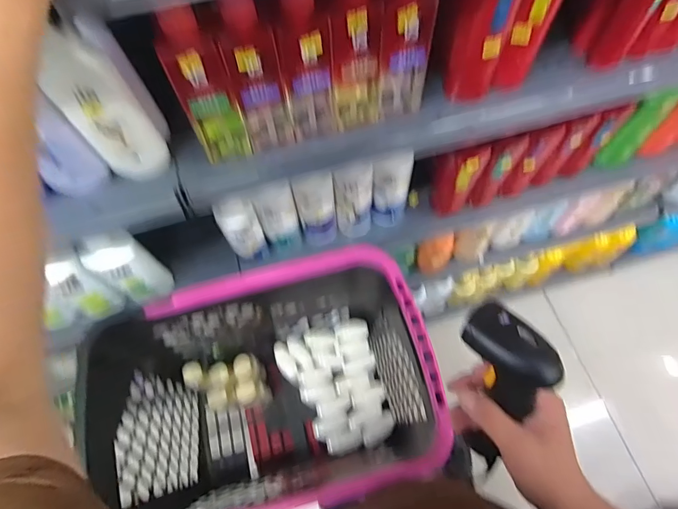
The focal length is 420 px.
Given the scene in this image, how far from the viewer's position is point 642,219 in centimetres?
130.5

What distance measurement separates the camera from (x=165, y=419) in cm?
90.4

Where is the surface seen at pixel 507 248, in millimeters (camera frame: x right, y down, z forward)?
(497, -18, 1240)

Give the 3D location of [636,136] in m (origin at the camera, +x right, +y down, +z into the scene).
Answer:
(0.606, -0.240, 0.857)

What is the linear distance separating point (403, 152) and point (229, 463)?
83.8 centimetres

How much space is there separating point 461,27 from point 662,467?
2260 mm

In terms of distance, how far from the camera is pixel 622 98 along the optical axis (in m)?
0.75

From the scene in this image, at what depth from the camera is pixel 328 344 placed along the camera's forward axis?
98.1 cm

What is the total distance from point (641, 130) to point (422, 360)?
0.65 meters

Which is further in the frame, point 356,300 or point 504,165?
point 356,300

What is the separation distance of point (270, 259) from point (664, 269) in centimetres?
152.9

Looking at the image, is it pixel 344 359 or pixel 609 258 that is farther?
pixel 609 258

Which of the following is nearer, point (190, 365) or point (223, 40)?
point (223, 40)

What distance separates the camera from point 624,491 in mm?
1419

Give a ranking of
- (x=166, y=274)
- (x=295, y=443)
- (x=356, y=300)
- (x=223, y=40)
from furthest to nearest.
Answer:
1. (x=295, y=443)
2. (x=356, y=300)
3. (x=166, y=274)
4. (x=223, y=40)

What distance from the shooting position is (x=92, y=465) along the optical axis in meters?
0.64

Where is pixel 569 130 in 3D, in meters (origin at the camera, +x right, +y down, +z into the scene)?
(0.425, -0.228, 0.778)

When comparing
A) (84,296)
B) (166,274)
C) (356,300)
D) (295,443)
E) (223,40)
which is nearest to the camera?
(223,40)

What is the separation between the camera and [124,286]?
772 millimetres

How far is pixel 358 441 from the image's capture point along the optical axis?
908mm

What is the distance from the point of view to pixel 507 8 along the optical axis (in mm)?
479

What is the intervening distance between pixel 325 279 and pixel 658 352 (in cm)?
158.4

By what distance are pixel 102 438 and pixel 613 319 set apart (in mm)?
1903
